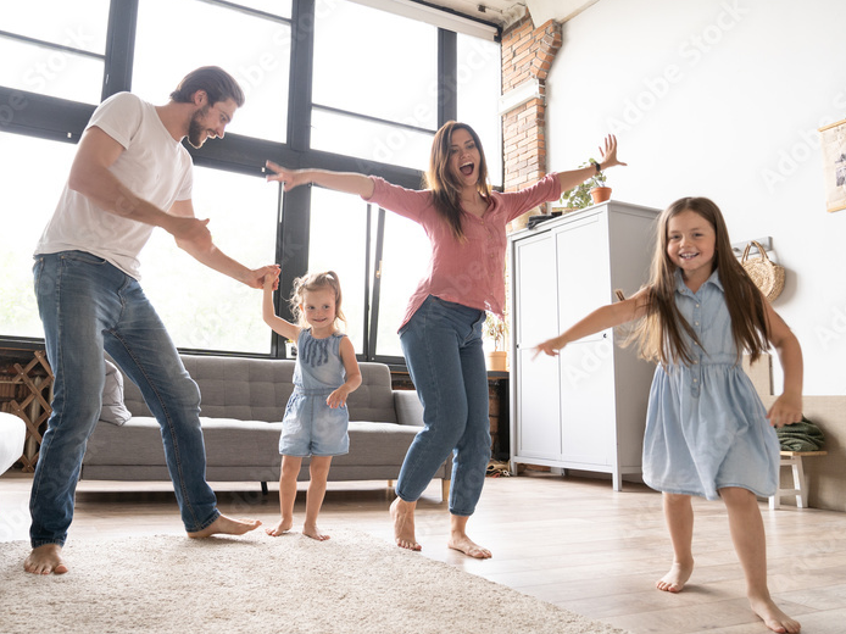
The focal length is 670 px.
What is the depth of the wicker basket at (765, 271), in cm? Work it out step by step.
Opposite edges: (747, 245), (781, 292)
Physical size ≈ 33.5 cm
Size in pixels = √((781 - 747)² + (292 - 245)²) = 58 px
Distance from the camera = focal length · physical size / size in pixels = 670 · 33.5 / 58 = 387.0 cm
